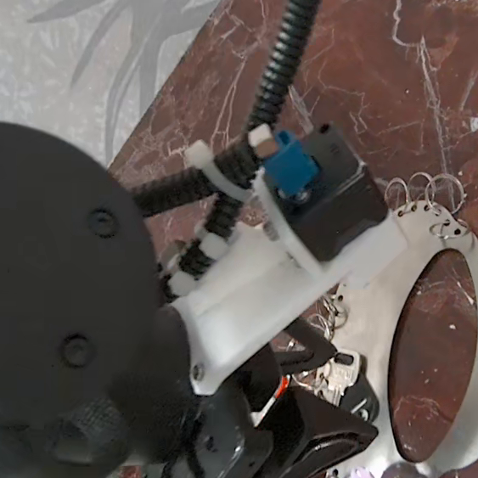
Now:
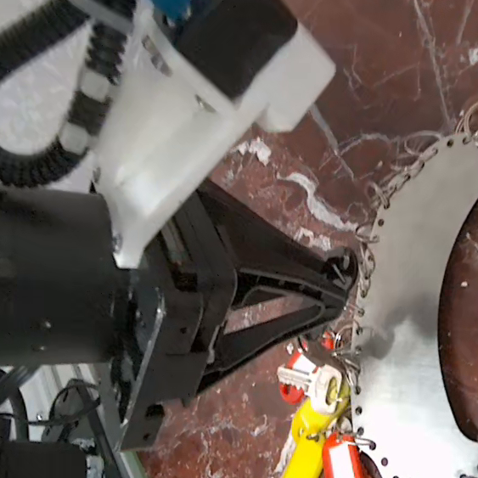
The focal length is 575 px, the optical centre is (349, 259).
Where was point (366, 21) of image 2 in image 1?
[375, 73]
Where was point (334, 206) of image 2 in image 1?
hidden
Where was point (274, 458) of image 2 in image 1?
hidden
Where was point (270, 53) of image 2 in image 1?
moved
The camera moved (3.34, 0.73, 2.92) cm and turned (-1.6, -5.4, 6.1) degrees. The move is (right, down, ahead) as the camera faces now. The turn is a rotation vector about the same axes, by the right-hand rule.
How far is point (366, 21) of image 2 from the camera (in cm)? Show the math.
Same point in image 1: (375, 73)
Lens distortion: small, but non-square pixels can throw off triangulation
Estimated depth ≈ 39.6 cm
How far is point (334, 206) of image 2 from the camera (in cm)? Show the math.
Same point in image 1: hidden, so can't triangulate
Estimated depth ≈ 36.7 cm
